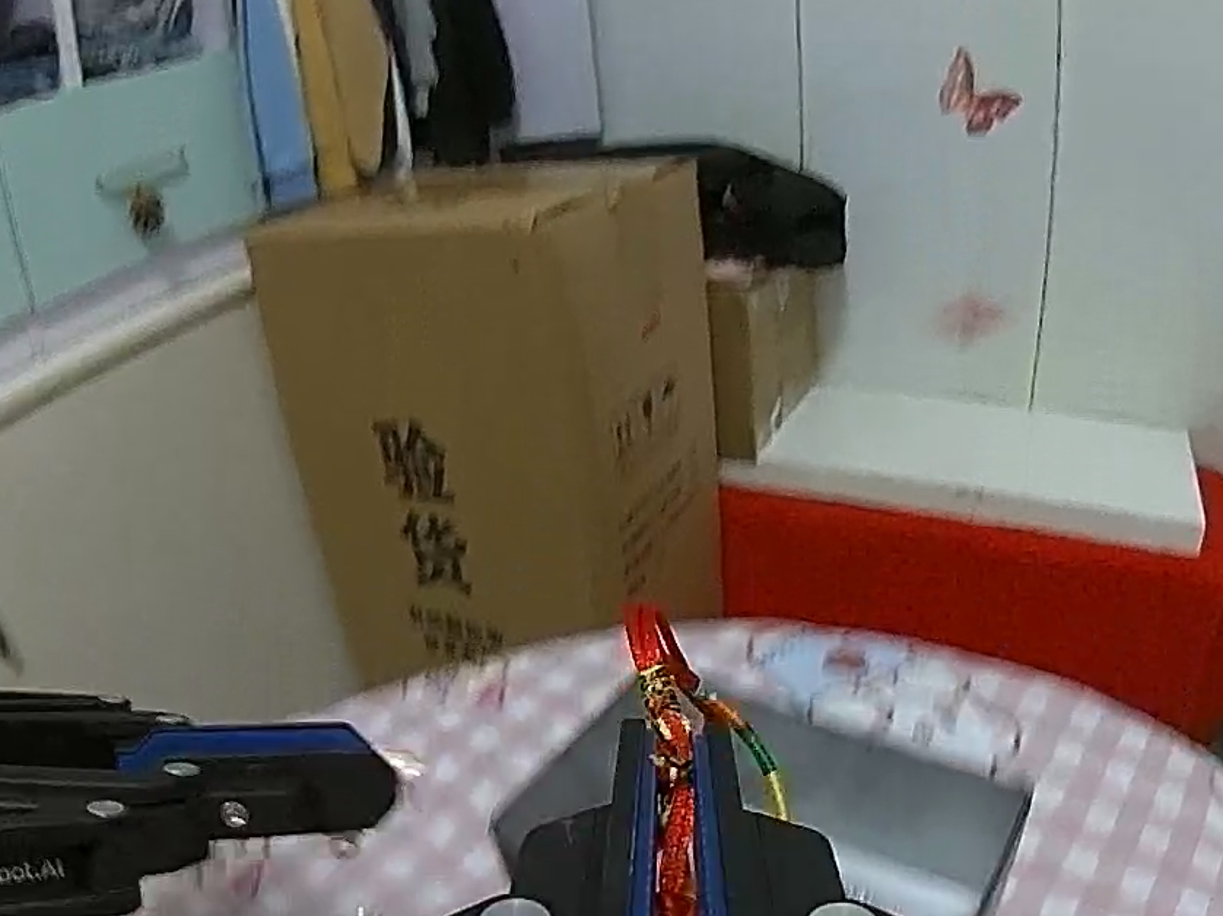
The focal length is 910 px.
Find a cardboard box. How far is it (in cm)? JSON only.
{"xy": [488, 349], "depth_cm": 85.6}
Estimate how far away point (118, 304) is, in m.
0.918
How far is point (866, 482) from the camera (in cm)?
121.1
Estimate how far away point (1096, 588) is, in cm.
107.4
